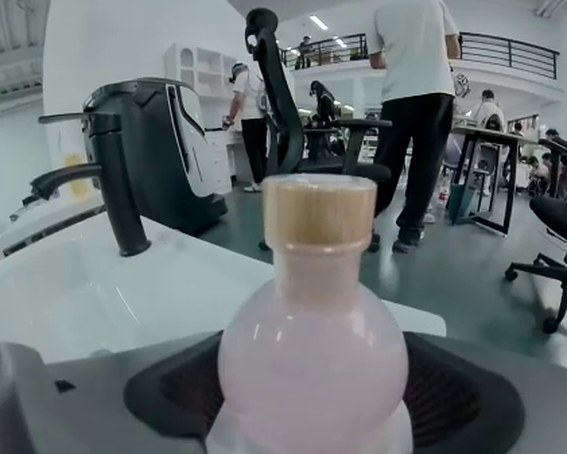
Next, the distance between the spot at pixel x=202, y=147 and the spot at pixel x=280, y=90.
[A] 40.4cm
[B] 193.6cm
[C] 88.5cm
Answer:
C
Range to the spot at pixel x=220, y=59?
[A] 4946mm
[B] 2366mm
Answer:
B
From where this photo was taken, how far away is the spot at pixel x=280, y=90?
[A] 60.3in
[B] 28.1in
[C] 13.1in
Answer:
B
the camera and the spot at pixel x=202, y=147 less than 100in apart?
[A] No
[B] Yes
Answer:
B
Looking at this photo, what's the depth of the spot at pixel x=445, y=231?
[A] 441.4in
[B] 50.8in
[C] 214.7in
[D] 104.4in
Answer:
B
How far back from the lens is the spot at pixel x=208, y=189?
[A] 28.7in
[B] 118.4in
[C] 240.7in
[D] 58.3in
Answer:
D
